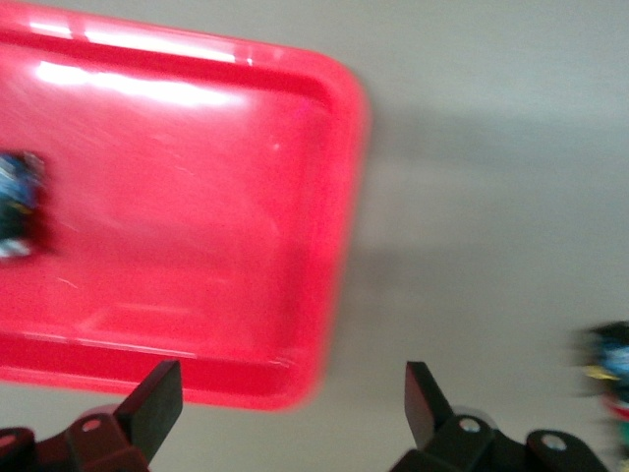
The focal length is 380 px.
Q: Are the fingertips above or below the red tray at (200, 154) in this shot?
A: below
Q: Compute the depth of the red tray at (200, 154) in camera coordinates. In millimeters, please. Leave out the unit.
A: 265
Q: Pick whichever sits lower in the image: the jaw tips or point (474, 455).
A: point (474, 455)
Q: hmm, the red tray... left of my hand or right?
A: left
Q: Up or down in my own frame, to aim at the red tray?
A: up
